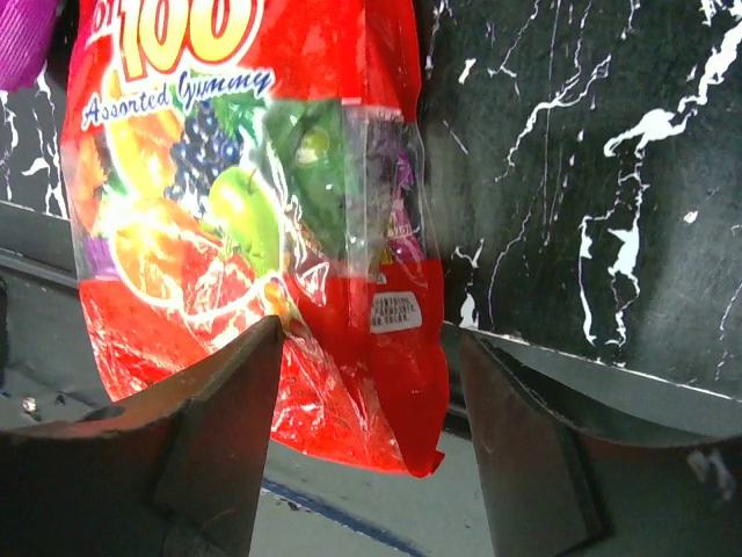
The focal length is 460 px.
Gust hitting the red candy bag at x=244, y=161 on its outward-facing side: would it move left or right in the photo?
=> right
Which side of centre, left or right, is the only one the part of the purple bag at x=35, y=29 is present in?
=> left
